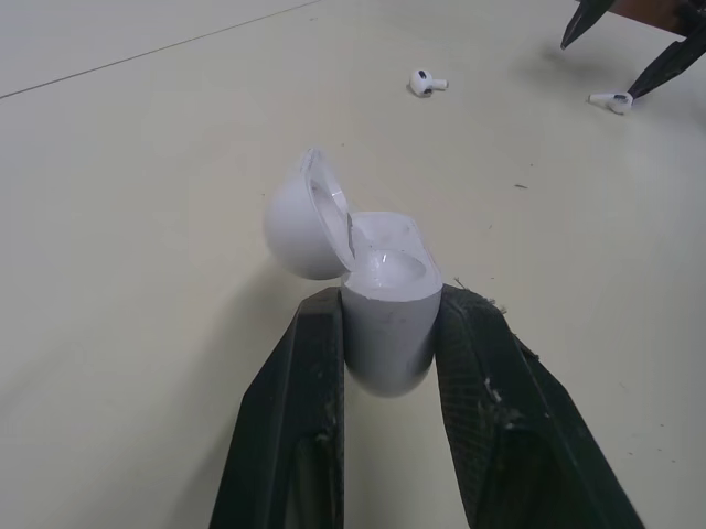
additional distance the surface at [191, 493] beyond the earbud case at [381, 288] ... 29 millimeters
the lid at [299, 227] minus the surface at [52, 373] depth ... -37 millimeters
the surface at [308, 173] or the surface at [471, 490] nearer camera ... The surface at [471, 490]
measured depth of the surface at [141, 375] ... 128 millimeters
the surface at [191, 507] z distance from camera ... 108 millimeters
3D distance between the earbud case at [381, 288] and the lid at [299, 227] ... 20 millimeters
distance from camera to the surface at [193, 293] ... 151 millimeters
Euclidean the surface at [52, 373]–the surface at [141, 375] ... 24 millimeters
